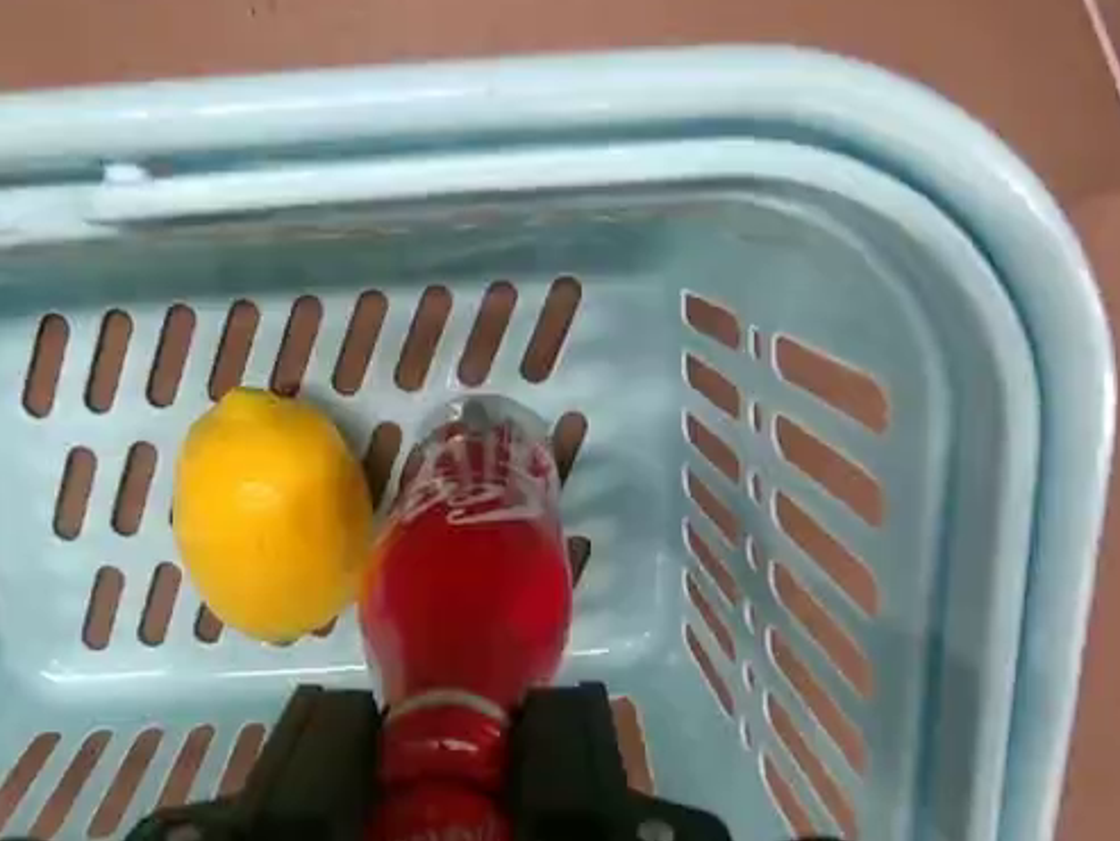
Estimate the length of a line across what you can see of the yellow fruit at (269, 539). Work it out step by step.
Real span: about 7.9 cm
Endpoints: (255, 640), (289, 399)
Span in pixels = sqrt((289 - 255)^2 + (640 - 399)^2) = 243 px
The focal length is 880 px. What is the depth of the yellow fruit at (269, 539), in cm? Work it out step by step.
Depth = focal length * real span / span in pixels = 880 * 7.9 / 243 = 28.6 cm
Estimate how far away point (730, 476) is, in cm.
25.3
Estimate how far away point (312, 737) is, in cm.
12.4
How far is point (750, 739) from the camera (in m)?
0.254
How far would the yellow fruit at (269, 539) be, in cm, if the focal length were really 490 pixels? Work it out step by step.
Depth = focal length * real span / span in pixels = 490 * 7.9 / 243 = 15.9 cm
